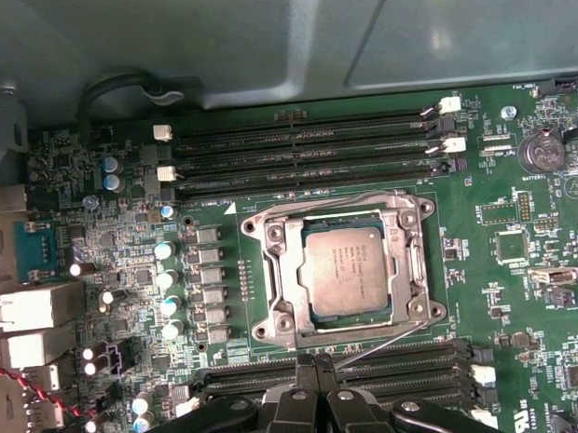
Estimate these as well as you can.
Prompt: is the surface at [492, 230] nearer to camera compared to the surface at [479, 37]
Reply YES or NO.
Response: NO.

Prompt: What's the camera depth reading for the surface at [502, 144]?
Response: 20.0cm.

Prompt: Need depth of the surface at [20, 233] from the camera.
Response: 18.2cm.

Prompt: Roughly how far is the surface at [502, 144] from the surface at [20, 233] in the actual scene?
Response: 25.6cm.

